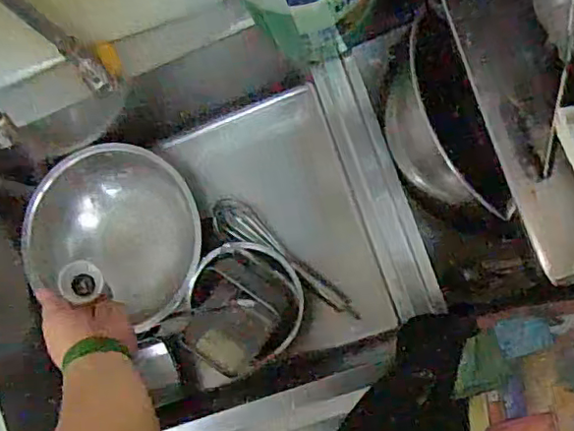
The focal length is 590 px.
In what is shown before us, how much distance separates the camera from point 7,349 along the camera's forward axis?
2.473ft

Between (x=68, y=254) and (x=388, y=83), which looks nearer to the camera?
(x=388, y=83)

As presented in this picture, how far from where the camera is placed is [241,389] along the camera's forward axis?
0.812 metres

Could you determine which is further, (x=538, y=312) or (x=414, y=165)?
(x=414, y=165)

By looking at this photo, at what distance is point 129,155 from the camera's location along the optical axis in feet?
2.987

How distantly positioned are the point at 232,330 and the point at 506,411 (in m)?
0.579

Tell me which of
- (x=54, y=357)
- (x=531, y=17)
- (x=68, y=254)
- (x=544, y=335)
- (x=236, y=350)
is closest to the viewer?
(x=544, y=335)

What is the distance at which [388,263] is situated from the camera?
2.107 feet

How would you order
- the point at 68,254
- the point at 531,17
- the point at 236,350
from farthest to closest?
the point at 68,254 → the point at 236,350 → the point at 531,17

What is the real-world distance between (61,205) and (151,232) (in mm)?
143

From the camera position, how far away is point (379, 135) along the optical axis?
0.655m

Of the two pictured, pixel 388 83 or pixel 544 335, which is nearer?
pixel 544 335

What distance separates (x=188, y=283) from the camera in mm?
839

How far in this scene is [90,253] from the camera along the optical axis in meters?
0.920

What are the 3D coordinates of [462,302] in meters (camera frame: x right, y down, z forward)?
(0.188, 0.094, 0.622)

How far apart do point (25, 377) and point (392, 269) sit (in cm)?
50.5

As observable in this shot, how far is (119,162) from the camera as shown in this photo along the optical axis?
91.1 centimetres

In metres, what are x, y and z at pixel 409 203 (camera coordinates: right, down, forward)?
(0.135, -0.013, 0.647)

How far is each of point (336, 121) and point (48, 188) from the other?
0.471m

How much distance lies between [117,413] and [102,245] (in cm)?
49.7

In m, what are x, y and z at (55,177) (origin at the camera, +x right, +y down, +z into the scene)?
(-0.347, -0.055, 0.883)

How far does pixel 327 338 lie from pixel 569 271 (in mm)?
347

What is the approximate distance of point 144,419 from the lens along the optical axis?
48.8cm
